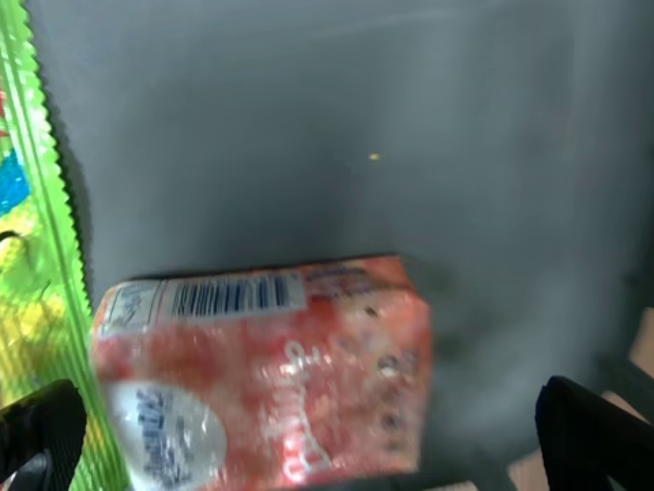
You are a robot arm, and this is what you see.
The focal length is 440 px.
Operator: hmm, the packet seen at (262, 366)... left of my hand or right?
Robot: left
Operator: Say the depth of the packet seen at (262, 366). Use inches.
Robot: 3.8in
